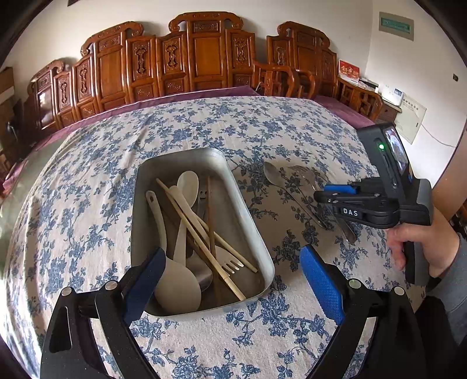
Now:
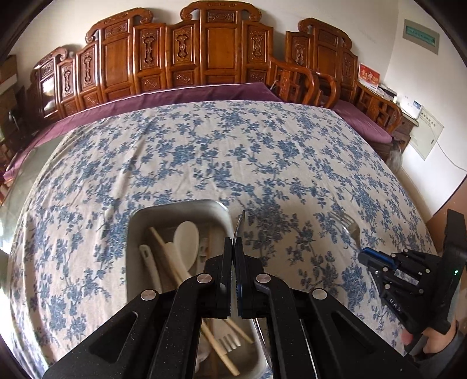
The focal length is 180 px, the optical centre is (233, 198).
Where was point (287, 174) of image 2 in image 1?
[273, 142]
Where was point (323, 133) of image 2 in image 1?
[304, 116]
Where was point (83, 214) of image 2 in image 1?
[91, 185]
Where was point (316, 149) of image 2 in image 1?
[297, 126]
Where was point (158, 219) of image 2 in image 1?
[163, 170]
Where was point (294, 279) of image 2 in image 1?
[289, 214]
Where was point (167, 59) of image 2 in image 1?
[158, 69]
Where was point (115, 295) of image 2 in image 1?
[119, 242]
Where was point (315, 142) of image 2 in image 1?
[296, 122]
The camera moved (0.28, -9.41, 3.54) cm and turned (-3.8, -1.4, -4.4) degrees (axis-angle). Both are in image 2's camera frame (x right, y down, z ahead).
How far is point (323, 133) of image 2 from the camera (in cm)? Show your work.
Match in image 1: (304, 116)
Lens distortion: too large to triangulate
Depth ~ 45.3 cm
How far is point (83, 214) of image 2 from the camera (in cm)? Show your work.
Match in image 1: (91, 185)
Lens distortion: too large to triangulate
Depth ~ 24.0 cm
